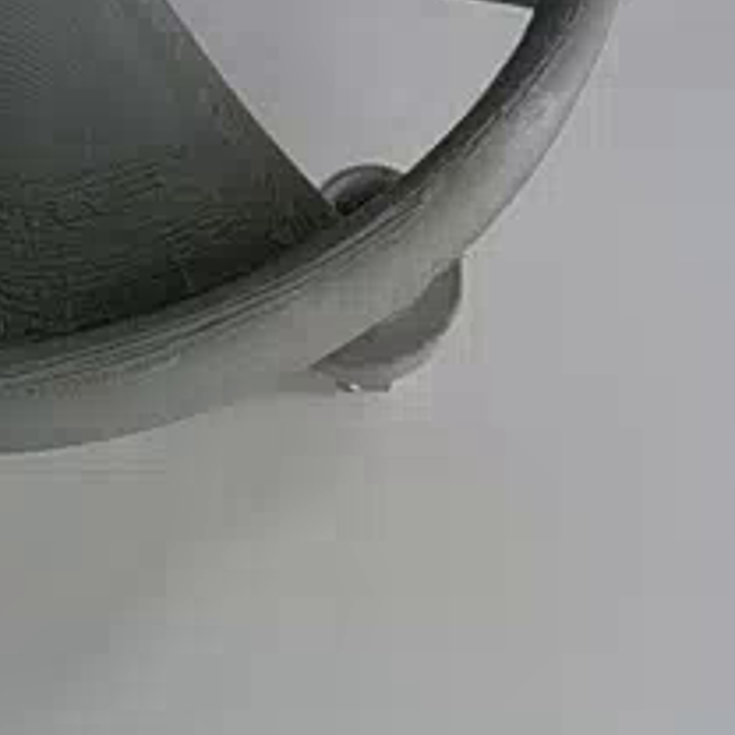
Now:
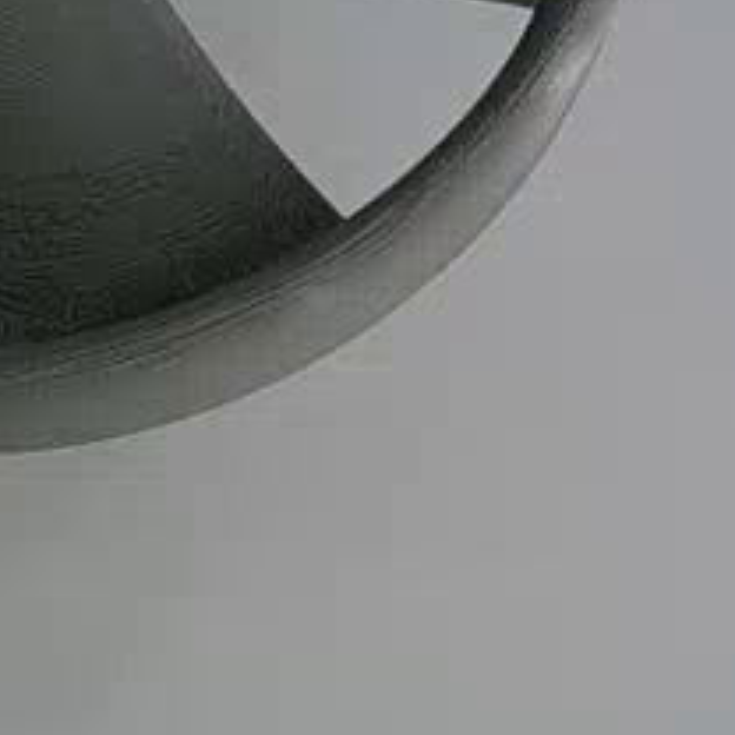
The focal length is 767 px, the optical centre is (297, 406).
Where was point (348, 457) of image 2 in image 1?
[632, 596]
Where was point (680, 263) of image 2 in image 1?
out of view
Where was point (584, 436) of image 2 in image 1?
out of view
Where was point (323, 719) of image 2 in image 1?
out of view
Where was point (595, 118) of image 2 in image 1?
out of view
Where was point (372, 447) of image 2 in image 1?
[658, 587]
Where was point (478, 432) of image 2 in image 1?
out of view
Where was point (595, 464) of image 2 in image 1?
out of view
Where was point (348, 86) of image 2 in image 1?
[639, 190]
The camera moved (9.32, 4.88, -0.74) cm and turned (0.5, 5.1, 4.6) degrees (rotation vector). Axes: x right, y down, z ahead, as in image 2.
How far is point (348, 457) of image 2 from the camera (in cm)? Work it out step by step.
Match in image 1: (632, 596)
Lens distortion: small
Without the rotation = (632, 596) rotated by (-0.5, -5.1, -4.6) degrees = (568, 572)
Shift in x = 568 - 348 = 220 px
Pixels from centre = 568 - 297 = 271 px
Depth = (focal length * move right - pixels from centre * move ahead) / shift = (767 * 9.32 - 271 * (-0.74)) / 220 = (7148.44 - (-200.54)) / 220 = 7348.98 / 220 = 33.4 cm
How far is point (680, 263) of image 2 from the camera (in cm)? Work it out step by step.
Match in image 1: out of view, so can't triangulate
Depth by eye ~ 35.5 cm
